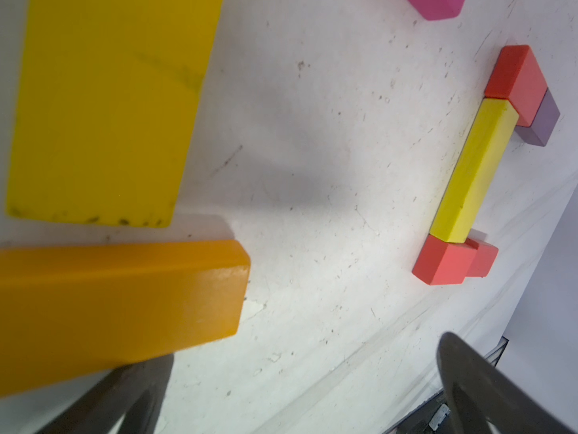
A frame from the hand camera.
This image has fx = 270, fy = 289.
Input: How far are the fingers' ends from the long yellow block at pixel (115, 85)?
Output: The fingertips are 91 mm from the long yellow block at pixel (115, 85).
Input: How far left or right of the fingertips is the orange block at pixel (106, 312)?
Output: 50 mm to the left to line up with the orange block at pixel (106, 312).
